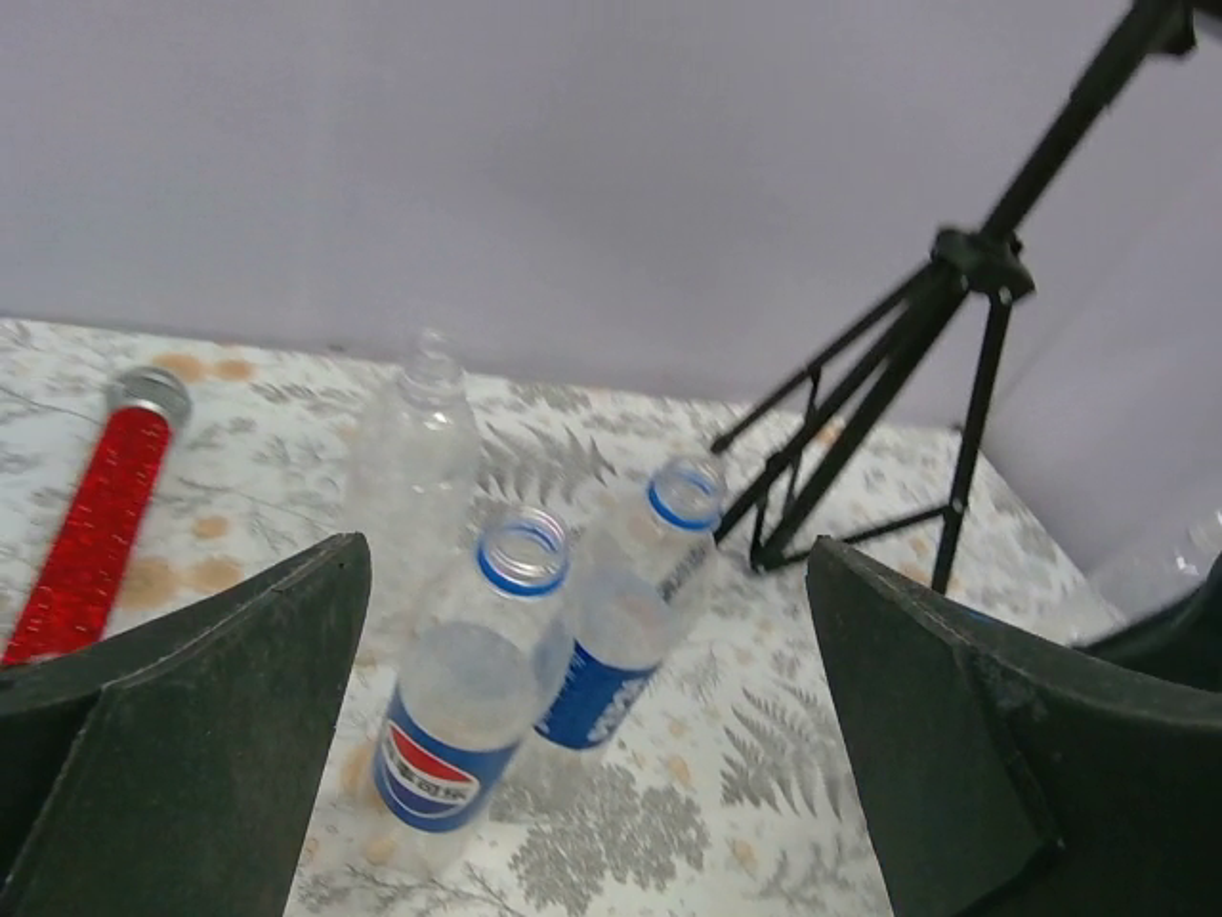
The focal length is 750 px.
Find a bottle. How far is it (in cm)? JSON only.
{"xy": [485, 663], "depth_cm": 25.0}
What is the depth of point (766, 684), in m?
0.53
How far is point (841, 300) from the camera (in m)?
0.75
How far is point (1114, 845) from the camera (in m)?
0.06
